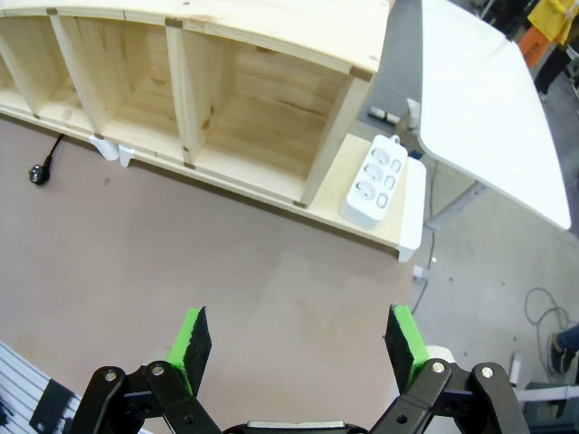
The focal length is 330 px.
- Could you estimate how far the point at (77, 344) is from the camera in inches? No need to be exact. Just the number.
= 16
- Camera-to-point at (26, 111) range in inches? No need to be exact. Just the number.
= 20
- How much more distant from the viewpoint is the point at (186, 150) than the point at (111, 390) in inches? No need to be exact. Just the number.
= 15
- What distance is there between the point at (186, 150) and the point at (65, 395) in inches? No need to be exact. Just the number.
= 22
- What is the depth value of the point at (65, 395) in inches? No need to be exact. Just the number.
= 19
